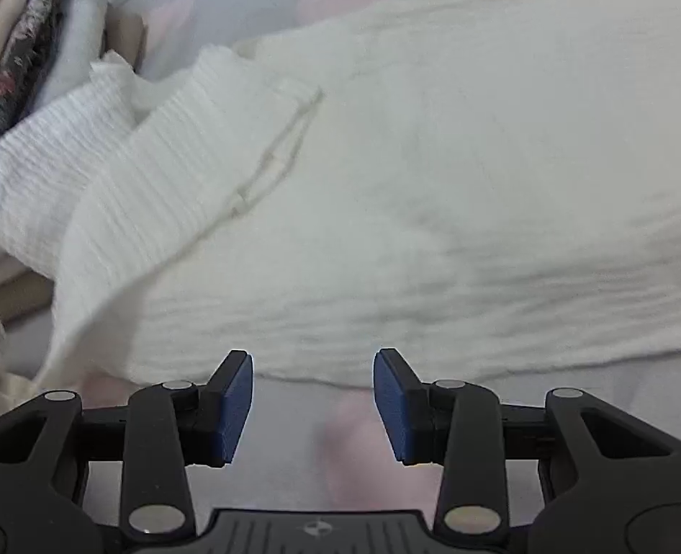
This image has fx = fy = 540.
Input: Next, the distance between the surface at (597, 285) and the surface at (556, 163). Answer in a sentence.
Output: The estimated distance from the surface at (556, 163) to the surface at (597, 285) is 0.067 m.
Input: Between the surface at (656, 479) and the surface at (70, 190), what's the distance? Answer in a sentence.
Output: The actual distance between the surface at (656, 479) and the surface at (70, 190) is close to 0.278 m.
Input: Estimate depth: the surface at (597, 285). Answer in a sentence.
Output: From the viewpoint of this photo, the surface at (597, 285) is 0.213 m away.
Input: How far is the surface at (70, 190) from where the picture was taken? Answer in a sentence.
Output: The surface at (70, 190) sits 0.255 m from the camera.
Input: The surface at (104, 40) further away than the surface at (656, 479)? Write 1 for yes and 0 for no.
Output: 1
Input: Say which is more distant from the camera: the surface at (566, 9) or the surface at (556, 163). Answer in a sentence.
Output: Between the surface at (566, 9) and the surface at (556, 163), the one lying at greater depth is the surface at (566, 9).
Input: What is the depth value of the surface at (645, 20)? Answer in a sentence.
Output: The depth of the surface at (645, 20) is 0.263 m.
